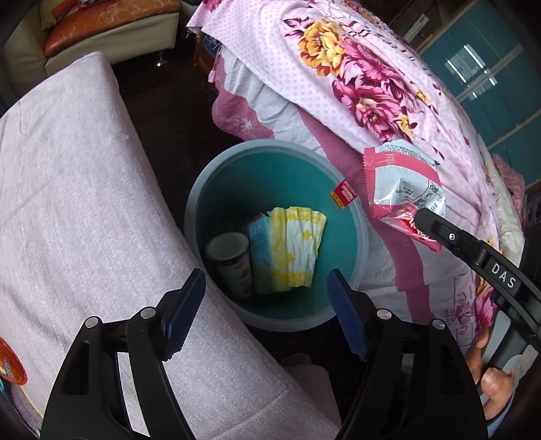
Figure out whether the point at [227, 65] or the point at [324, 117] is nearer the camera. the point at [324, 117]
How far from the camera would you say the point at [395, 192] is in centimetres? 12.2 centimeters
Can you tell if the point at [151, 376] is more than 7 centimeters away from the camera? no
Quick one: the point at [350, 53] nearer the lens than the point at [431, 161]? no
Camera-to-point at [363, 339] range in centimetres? 6.1 centimeters
